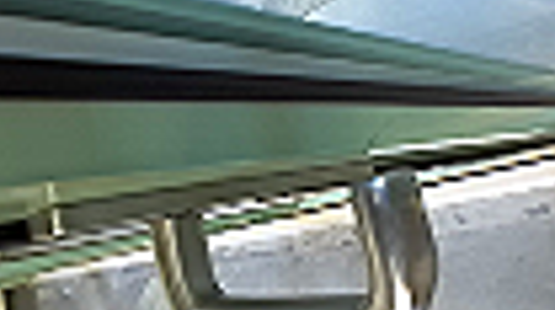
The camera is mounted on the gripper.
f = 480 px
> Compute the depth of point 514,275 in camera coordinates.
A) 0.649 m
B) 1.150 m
B
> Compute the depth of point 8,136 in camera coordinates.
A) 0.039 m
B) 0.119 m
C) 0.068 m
B
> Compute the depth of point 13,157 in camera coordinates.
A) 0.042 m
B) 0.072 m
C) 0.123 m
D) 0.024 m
C
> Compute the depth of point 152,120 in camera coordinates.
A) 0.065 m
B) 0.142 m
B
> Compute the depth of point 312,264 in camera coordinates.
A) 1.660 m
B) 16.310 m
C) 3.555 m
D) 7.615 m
A
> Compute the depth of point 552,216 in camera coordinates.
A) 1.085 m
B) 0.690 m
A
